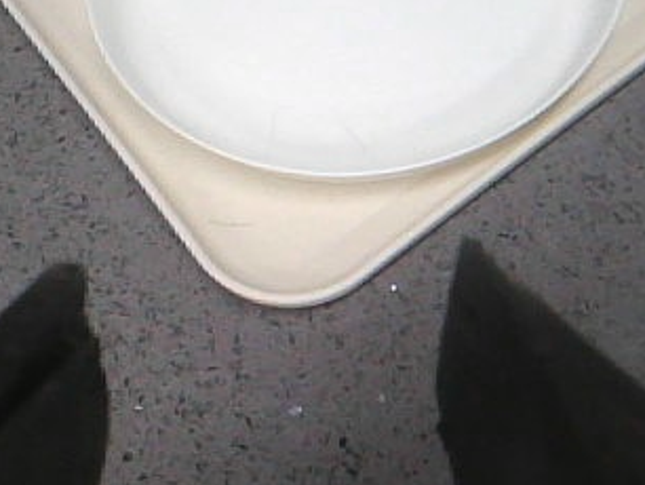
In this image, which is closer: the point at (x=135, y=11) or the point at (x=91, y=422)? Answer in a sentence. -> Comparing how far the point at (x=135, y=11) and the point at (x=91, y=422) are from the camera, the nearer is the point at (x=91, y=422).
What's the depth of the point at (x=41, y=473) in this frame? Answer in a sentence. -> The range from the camera to the point at (x=41, y=473) is 97 mm.
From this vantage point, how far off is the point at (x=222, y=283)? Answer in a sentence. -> Judging by eye, the point at (x=222, y=283) is 304 mm from the camera.
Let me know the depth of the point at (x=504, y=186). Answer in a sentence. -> Looking through the camera, the point at (x=504, y=186) is about 318 mm away.
